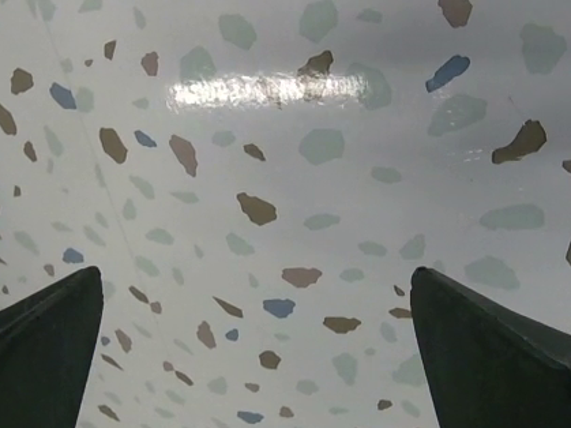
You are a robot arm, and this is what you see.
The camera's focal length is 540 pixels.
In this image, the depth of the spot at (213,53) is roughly 207mm.
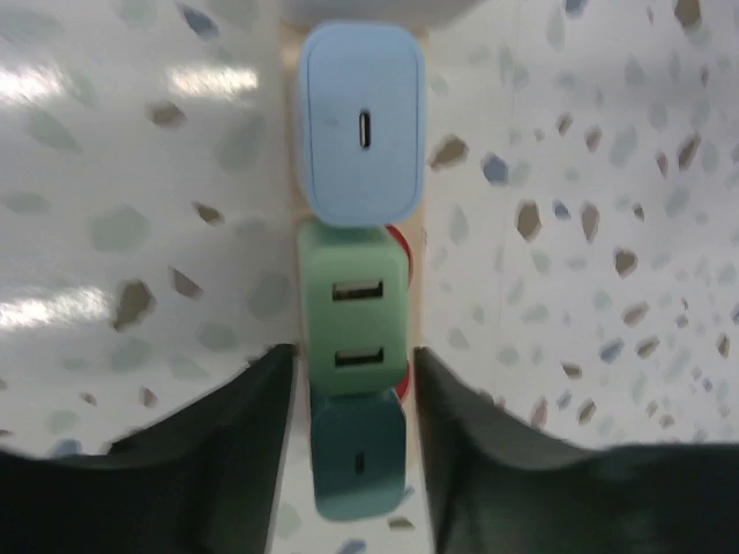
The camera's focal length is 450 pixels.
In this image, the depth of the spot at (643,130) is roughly 231mm.
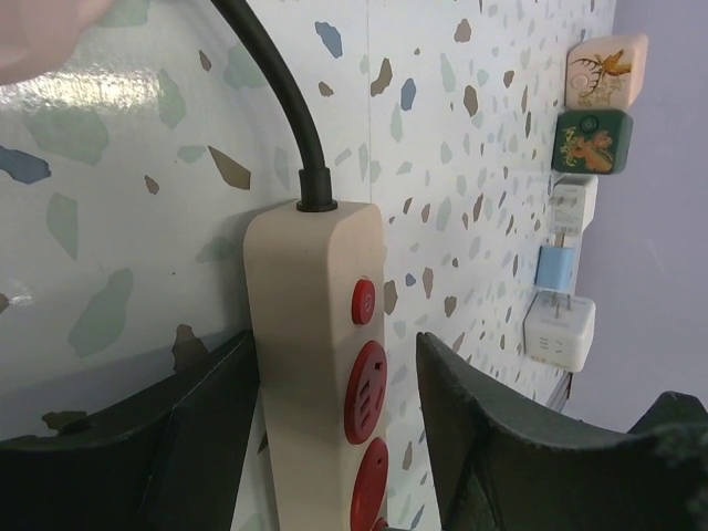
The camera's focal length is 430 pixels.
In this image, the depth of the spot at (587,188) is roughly 426mm.
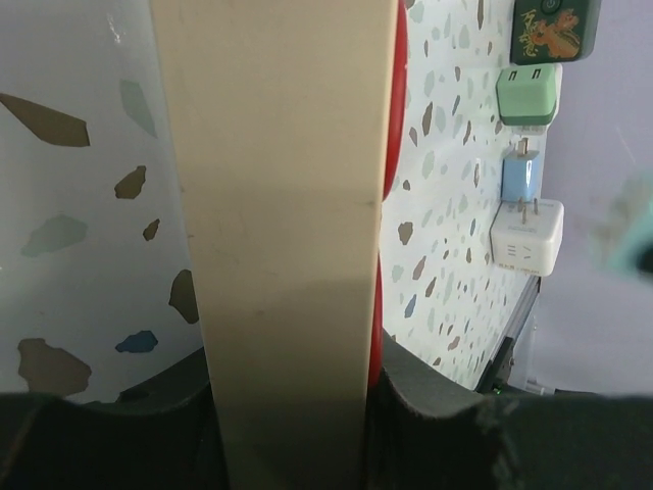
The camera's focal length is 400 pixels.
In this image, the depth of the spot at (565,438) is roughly 31mm.
